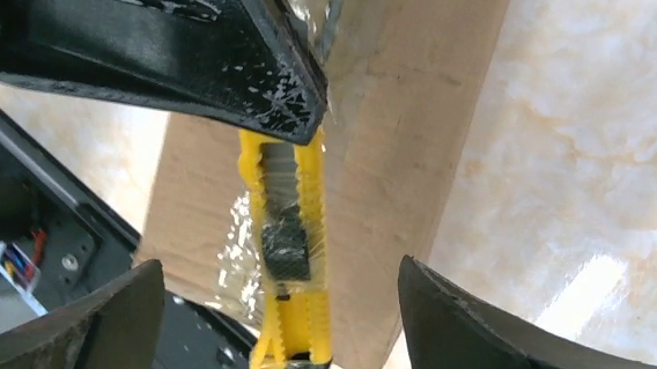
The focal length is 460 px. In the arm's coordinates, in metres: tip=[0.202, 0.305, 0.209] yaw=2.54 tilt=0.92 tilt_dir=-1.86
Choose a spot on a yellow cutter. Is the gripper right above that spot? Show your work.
Yellow cutter: at (289, 238)
Where the gripper would land: (283, 268)
Offset right in the picture ≈ 0.006 m
Offset up in the picture ≈ 0.011 m
Picture right, in the arm's axes = (cos(yaw), sin(yaw)) = (cos(2.54), sin(2.54)) = (-0.824, 0.566)
Picture up, in the arm's axes = (-sin(yaw), cos(yaw)) = (-0.566, -0.824)
Move = offset right × picture right + offset up × picture up = 0.006 × (-0.824, 0.566) + 0.011 × (-0.566, -0.824) = (-0.011, -0.006) m
New position = tip + move = (0.202, 0.305) + (-0.011, -0.006) = (0.191, 0.299) m
Length of the move = √((-0.011)² + (-0.006)²) = 0.013 m
Lined up (within 0.02 m)? 0.013 < 0.02, so yes
